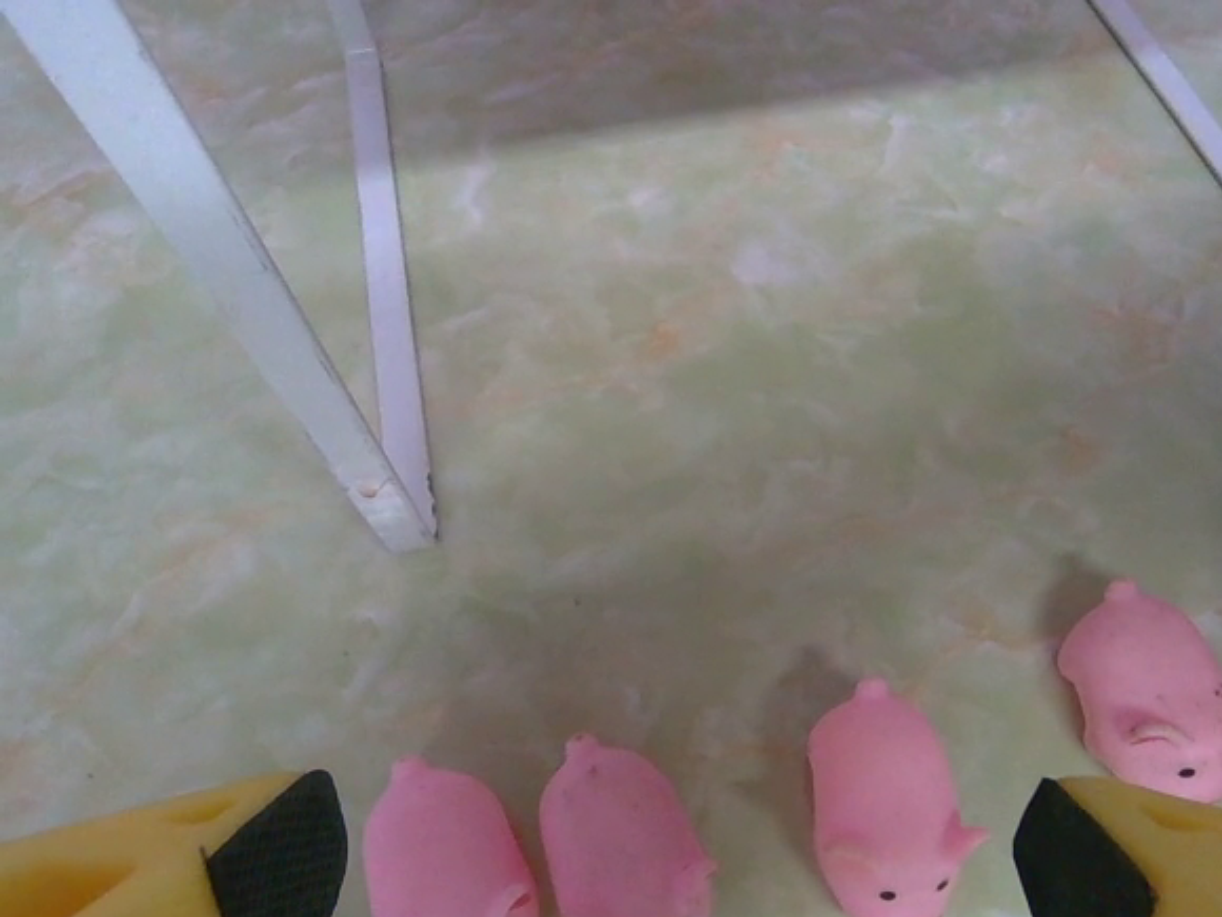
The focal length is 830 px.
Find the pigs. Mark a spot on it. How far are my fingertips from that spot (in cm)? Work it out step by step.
Where the fingertips would meet: pixel (683, 764), depth ≈ 9.5 cm
Pigs: pixel (622, 861), depth ≈ 15.9 cm
Forward = object depth - fingertip depth = 15.9 - 9.5 = 6.4 cm
Right of the fingertips ≈ -1.1 cm
Down from the fingertips ≈ 3.9 cm
Distance = sqrt(forward^2 + right^2 + down^2) = sqrt(6.4^2 + (-1.1)^2 + 3.9^2) = 7.6 cm
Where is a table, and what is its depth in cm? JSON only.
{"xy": [843, 380], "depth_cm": 24.0}
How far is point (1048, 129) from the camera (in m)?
0.289
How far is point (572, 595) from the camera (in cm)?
21.0
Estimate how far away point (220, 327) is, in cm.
24.6
